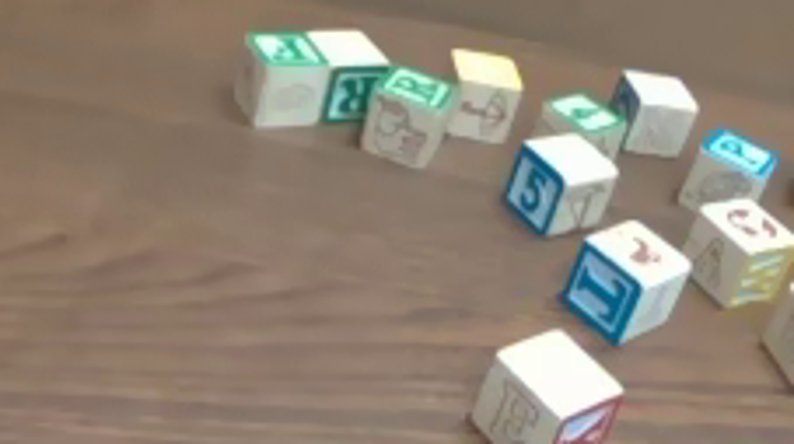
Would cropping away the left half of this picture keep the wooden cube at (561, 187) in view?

yes

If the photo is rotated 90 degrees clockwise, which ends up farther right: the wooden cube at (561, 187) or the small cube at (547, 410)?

the wooden cube

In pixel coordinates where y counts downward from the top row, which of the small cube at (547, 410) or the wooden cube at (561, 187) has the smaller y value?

the wooden cube

